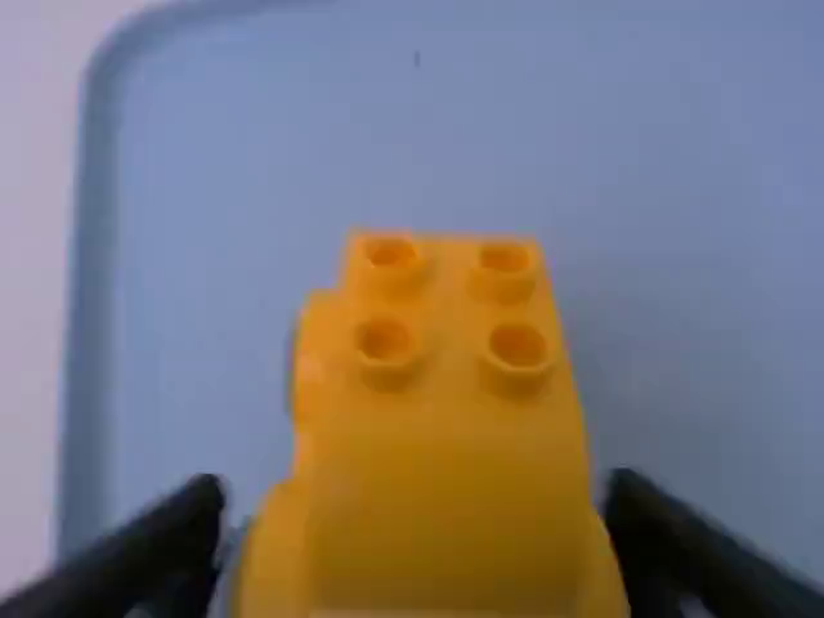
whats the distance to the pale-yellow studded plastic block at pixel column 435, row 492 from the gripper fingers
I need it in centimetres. 4.6
